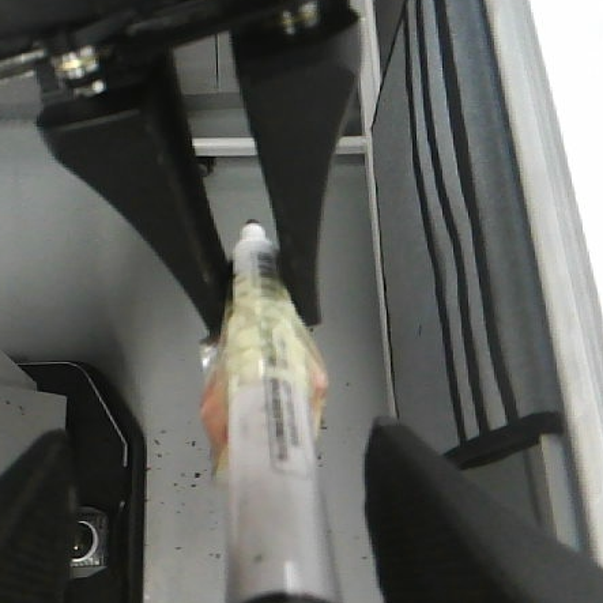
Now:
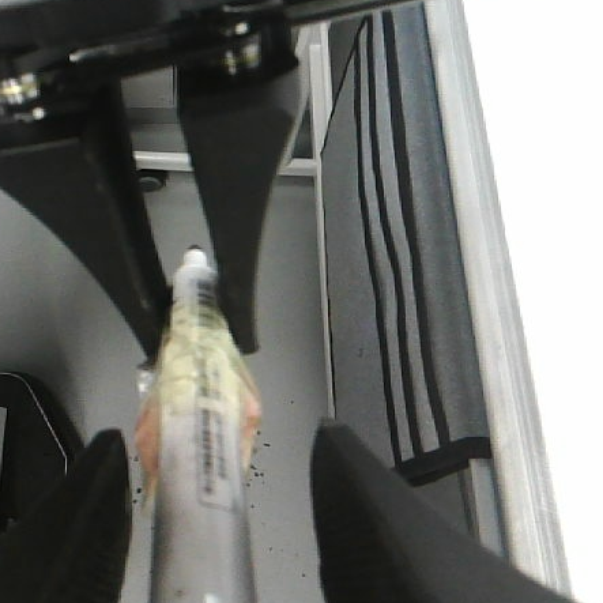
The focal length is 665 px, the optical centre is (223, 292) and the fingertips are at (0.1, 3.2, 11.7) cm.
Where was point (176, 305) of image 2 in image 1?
[237, 278]
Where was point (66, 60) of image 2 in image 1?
[122, 34]
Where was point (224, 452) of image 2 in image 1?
[295, 420]
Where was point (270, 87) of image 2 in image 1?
[329, 44]
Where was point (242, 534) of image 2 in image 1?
[319, 500]
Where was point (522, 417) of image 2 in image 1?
[598, 387]
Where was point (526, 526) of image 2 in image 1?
out of view
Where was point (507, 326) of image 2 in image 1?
[579, 292]
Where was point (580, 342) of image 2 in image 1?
out of view
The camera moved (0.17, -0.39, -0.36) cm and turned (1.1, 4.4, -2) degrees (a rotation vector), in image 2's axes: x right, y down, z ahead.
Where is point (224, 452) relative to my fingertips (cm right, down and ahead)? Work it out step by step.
Same point in image 1: (295, 420)
Lens distortion: small
With the camera's turn undone = (295, 420) rotated by (-1.1, -4.4, 2) degrees = (239, 434)
Shift in y = 434 - 452 = -18 px
Pixels from centre = 434 - 292 = 142 px
Depth = (focal length * move down - pixels from centre * move ahead) / shift = (665 * (-0.39) - 142 * (-0.36)) / (-18) = (-259.35 - (-51.12)) / (-18) = -208.23 / (-18) = 11.6 cm
Right of the camera = (x - centre x) * depth / focal length = (224 - 223) * 11.6 / 665 = 0.0 cm
Down from the camera = (y - centre y) * depth / focal length = (452 - 292) * 11.6 / 665 = 2.8 cm
From the fingertips = (right, down, depth) - fingertips = (0.0, 2.8, 11.6) - (0.1, 3.2, 11.7) = (-0.1, -0.4, -0.1) cm
Between the fingers? yes
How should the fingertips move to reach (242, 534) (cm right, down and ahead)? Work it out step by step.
Same point in image 1: (319, 500)
Lens distortion: small
With the camera's turn undone = (319, 500) rotated by (-1.1, -4.4, 2) degrees = (260, 515)
Shift in y = 515 - 534 = -19 px
Pixels from centre = 515 - 292 = 223 px
Depth = (focal length * move down - pixels from centre * move ahead) / shift = (665 * (-0.39) - 223 * (-0.36)) / (-19) = (-259.35 - (-80.28)) / (-19) = -179.07 / (-19) = 9.4 cm
Right of the camera = (x - centre x) * depth / focal length = (242 - 223) * 9.4 / 665 = 0.3 cm
Down from the camera = (y - centre y) * depth / focal length = (534 - 292) * 9.4 / 665 = 3.4 cm
From the fingertips = (right, down, depth) - fingertips = (0.3, 3.4, 9.4) - (0.1, 3.2, 11.7) = (0.2, 0.2, -2.3) cm
Between the fingers? yes
